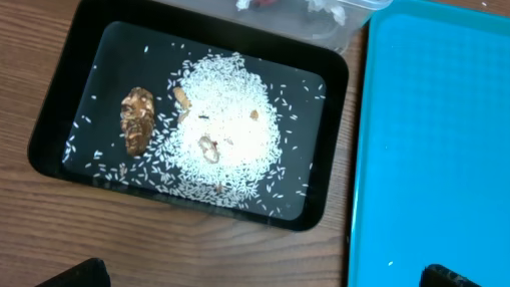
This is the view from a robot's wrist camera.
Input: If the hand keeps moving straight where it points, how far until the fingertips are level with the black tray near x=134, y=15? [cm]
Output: 29.3
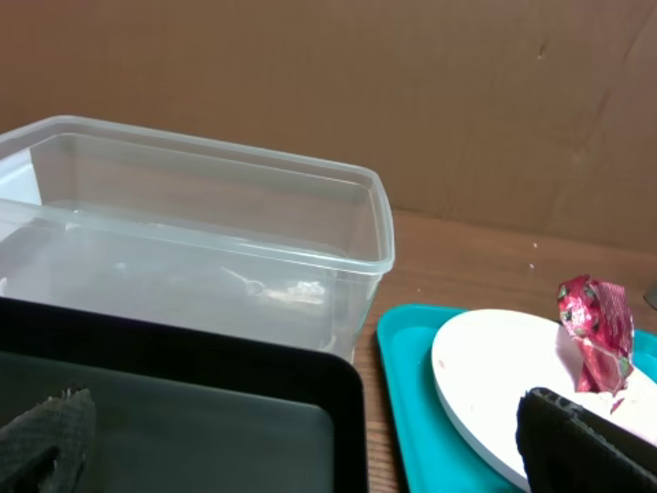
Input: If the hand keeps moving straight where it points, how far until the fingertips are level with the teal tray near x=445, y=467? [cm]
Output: 11.8
